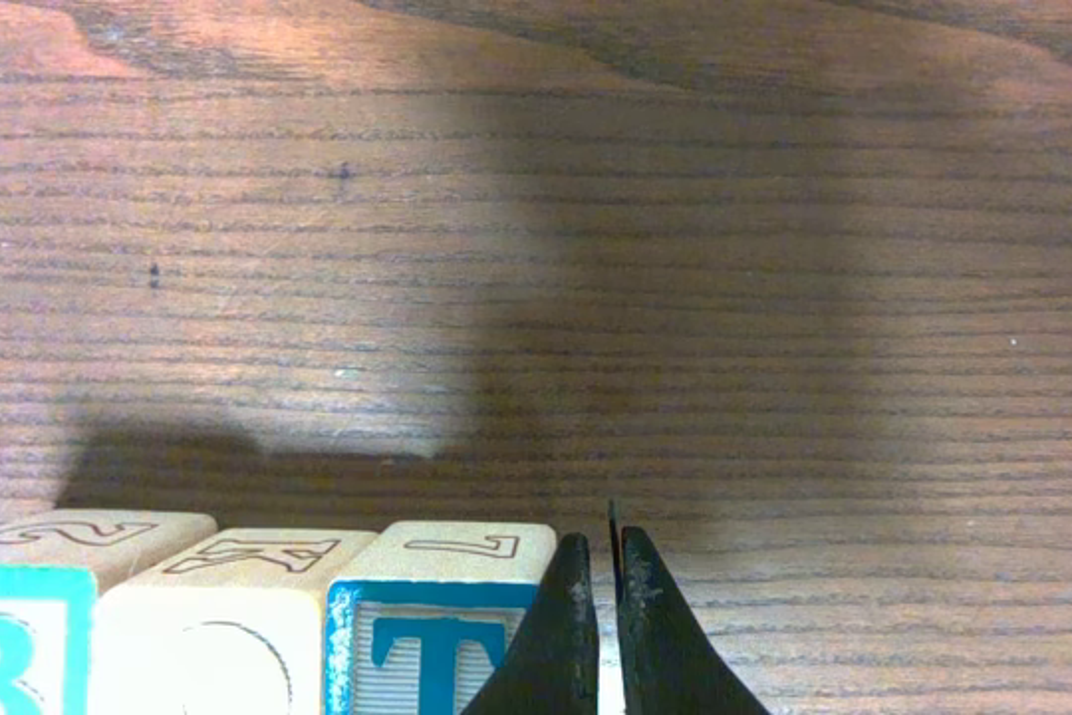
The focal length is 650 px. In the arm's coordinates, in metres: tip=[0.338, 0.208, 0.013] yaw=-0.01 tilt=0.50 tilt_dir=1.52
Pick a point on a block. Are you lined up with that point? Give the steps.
Block: at (429, 596)
Going straight down, the gripper lands at: (586, 555)
Error right in the picture ≈ -0.022 m
Error up in the picture ≈ 0.002 m
Picture right, in the arm's axes = (cos(yaw), sin(yaw)) = (cos(-0.01), sin(-0.01)) = (1.000, -0.010)
Picture up, in the arm's axes = (-sin(yaw), cos(yaw)) = (0.010, 1.000)
Move = error right × picture right + error up × picture up = -0.022 × (1.000, -0.010) + 0.002 × (0.010, 1.000) = (-0.022, 0.002) m
New position = tip + move = (0.338, 0.208) + (-0.022, 0.002) = (0.316, 0.210) m
Distance to move = √((-0.022)² + 0.002²) = 0.022 m
Lined up (within 0.02 m)? 0.022 ≥ 0.02, so no
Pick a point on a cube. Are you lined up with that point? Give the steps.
Cube: at (209, 626)
Going straight down, the gripper lands at: (586, 555)
Error right in the picture ≈ -0.051 m
Error up in the picture ≈ -0.002 m
Picture right, in the arm's axes = (cos(yaw), sin(yaw)) = (cos(-0.01), sin(-0.01)) = (1.000, -0.010)
Picture up, in the arm's axes = (-sin(yaw), cos(yaw)) = (0.010, 1.000)
Move = error right × picture right + error up × picture up = -0.051 × (1.000, -0.010) + (-0.002) × (0.010, 1.000) = (-0.051, -0.001) m
New position = tip + move = (0.338, 0.208) + (-0.051, -0.001) = (0.287, 0.207) m
Distance to move = √((-0.051)² + (-0.001)²) = 0.051 m
Lined up (within 0.02 m)? 0.051 ≥ 0.02, so no
